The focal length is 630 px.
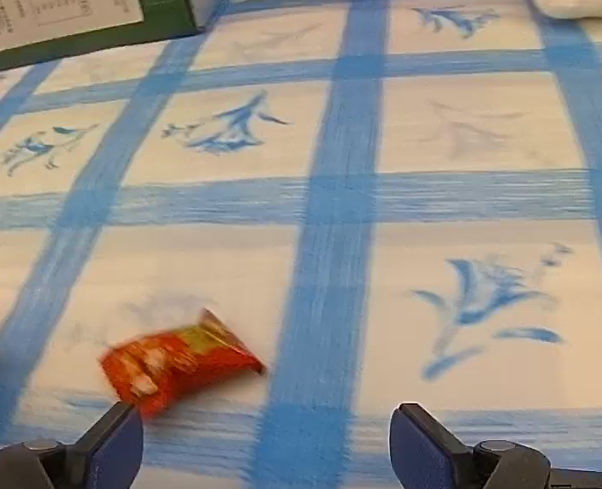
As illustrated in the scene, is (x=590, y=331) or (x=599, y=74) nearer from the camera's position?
(x=590, y=331)

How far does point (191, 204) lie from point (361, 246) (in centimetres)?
8.2

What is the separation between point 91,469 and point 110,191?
21.9cm

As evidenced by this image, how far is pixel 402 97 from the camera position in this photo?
31.2cm

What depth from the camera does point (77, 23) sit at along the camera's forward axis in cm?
42.0

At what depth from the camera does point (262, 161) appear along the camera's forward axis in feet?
0.96

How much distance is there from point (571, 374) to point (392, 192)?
108mm

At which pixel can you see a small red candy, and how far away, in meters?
(177, 359), 0.199 meters

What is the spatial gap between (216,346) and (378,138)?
0.434ft

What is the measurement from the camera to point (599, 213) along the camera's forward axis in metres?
0.23

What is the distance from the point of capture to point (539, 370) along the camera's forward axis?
190 mm

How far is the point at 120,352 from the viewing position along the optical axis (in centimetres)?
20.4

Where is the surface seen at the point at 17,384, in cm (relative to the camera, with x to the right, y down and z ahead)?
(-10.6, 5.2, 22.2)

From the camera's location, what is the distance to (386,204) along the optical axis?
257 millimetres

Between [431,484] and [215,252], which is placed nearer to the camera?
[431,484]

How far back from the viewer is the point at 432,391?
19.2cm

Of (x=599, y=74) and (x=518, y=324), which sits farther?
(x=599, y=74)

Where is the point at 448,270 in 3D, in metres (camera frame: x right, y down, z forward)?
(0.053, 0.009, 0.226)
